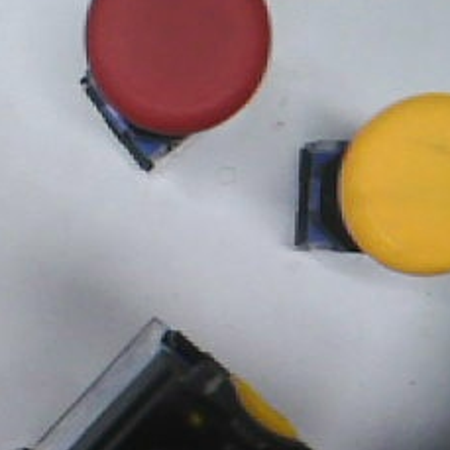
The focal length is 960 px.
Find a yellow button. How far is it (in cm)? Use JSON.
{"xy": [429, 169], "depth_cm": 20.2}
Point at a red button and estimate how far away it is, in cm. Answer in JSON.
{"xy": [175, 18], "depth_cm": 19.6}
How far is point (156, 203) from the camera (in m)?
0.275
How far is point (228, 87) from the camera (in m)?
0.198
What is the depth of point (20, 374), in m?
0.278
